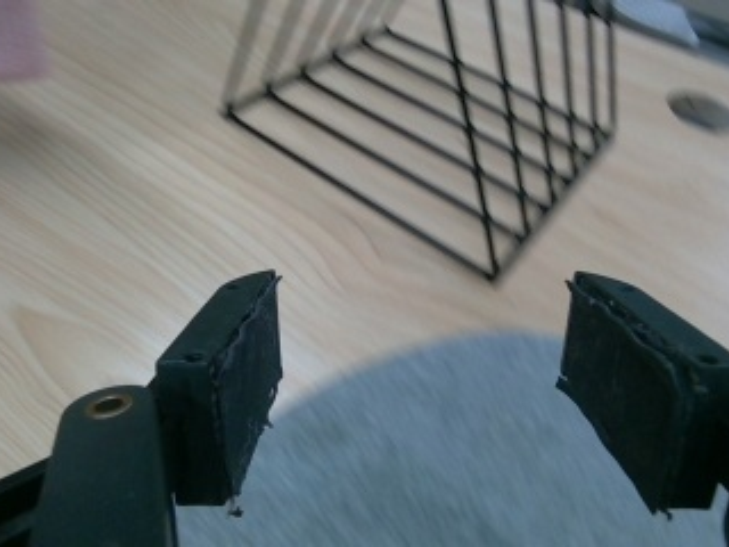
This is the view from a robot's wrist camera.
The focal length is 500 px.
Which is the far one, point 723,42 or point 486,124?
Point 723,42.
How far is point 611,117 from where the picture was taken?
Around 32.6 cm.
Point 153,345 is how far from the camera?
Around 20.4 cm.
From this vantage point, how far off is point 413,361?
Around 19.7 cm.
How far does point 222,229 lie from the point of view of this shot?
Around 24.6 cm.
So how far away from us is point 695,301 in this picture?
Around 23.7 cm.
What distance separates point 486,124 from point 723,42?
Around 187.7 cm.
